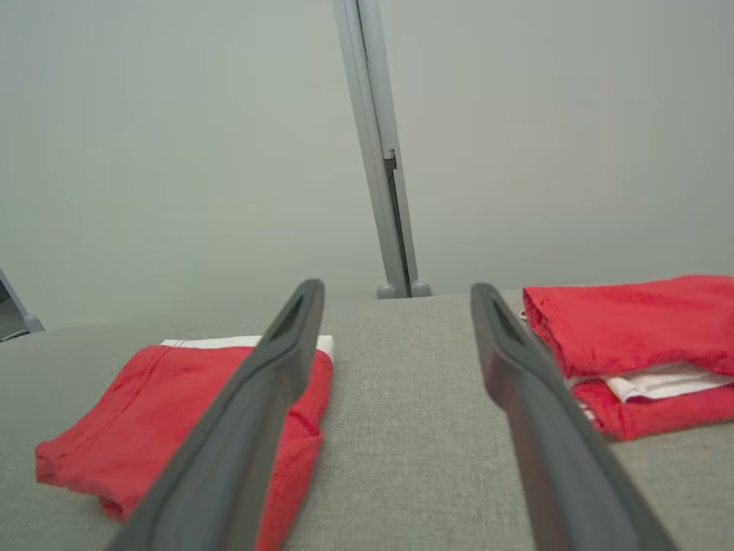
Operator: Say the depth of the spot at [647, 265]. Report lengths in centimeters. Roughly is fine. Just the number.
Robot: 62
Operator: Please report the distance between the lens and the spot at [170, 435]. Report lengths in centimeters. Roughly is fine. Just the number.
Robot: 24
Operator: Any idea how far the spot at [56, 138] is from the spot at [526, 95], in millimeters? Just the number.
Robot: 896
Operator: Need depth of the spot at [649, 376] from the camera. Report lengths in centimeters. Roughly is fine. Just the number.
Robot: 23
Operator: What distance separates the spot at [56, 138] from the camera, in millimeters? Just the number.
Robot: 781
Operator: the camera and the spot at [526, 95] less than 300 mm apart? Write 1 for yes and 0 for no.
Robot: 0
